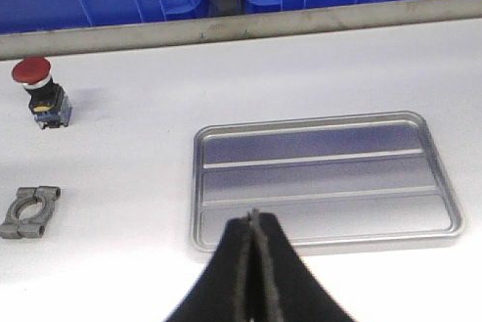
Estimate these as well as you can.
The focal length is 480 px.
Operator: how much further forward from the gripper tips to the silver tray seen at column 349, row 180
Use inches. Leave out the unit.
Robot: 12.0
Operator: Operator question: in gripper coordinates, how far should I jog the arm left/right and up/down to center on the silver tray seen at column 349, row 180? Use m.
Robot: 0.098 to the right, then 0.140 down
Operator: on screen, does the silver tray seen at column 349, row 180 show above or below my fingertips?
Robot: above
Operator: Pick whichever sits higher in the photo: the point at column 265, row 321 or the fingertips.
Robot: the fingertips
